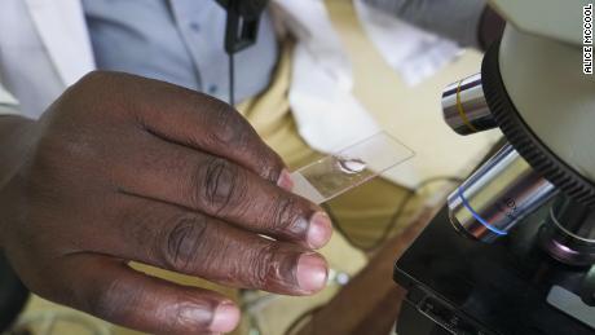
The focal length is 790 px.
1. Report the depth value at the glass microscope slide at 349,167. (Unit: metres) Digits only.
0.352
